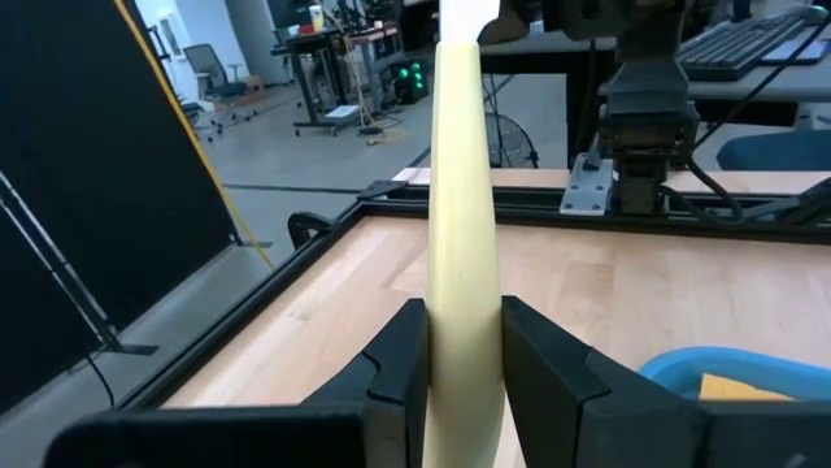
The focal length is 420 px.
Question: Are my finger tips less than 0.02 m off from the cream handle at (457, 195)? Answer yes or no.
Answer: no

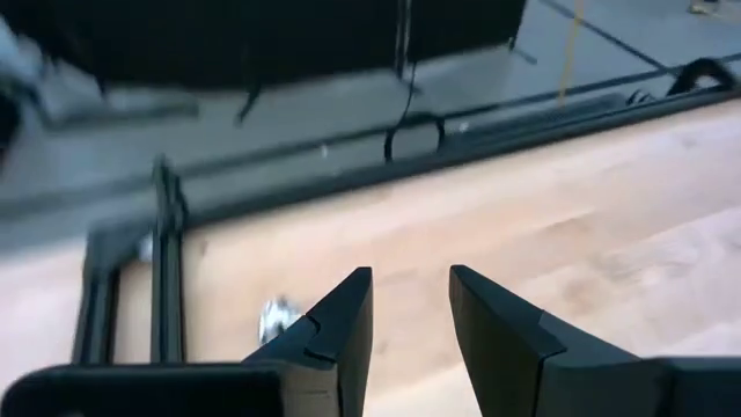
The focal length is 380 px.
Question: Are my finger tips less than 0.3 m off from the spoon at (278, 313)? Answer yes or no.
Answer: yes

